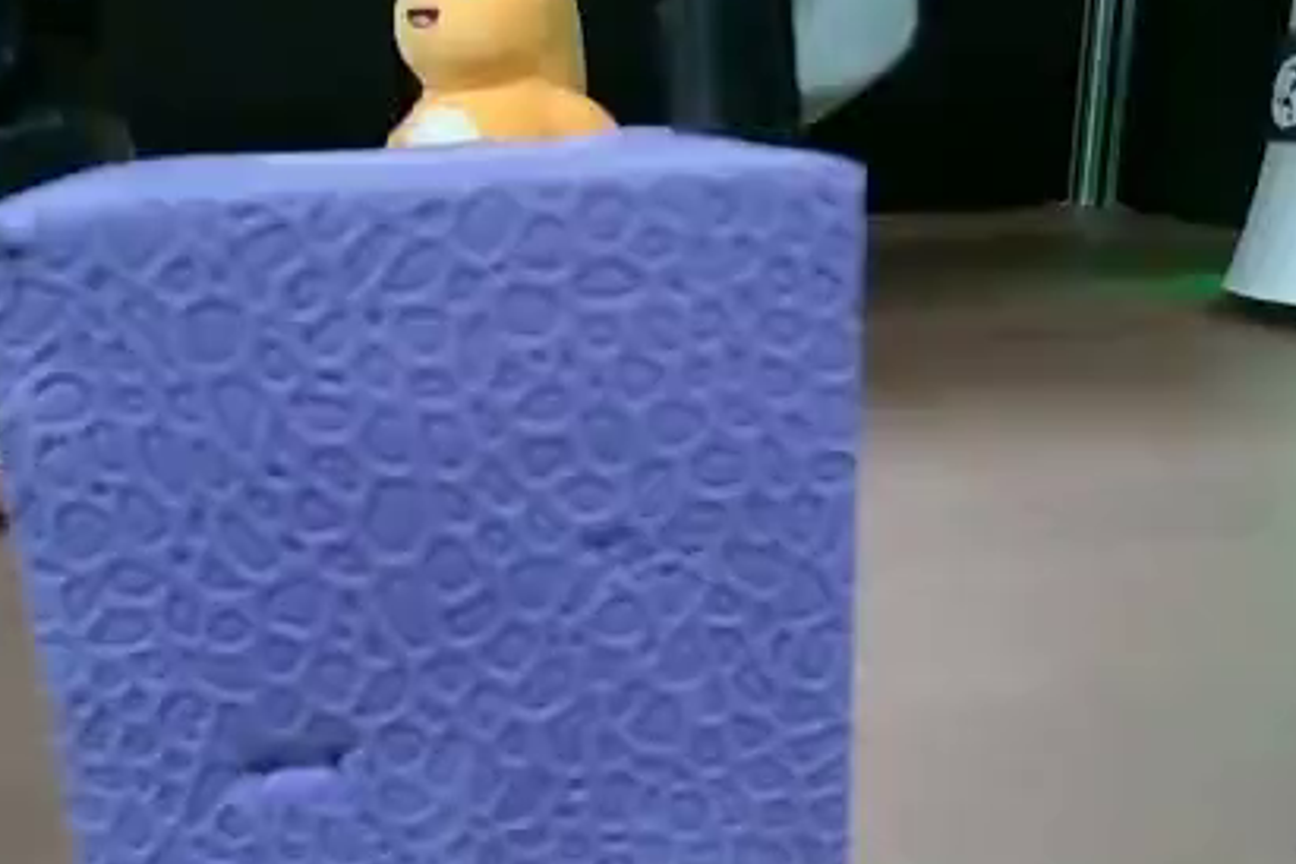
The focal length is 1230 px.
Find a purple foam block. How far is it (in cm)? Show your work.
Location: (433, 468)
Edges: (26, 579), (854, 525)
Size in the image = sqrt((854 - 26)**2 + (579 - 525)**2) = 830 px
Physical size ~ 5.6 cm
Distance from the camera = focal length * physical size / size in the image = 1230 * 5.6 / 830 = 8.3 cm
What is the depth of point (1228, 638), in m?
0.299
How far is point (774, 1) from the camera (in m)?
0.212
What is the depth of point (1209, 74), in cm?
111.6
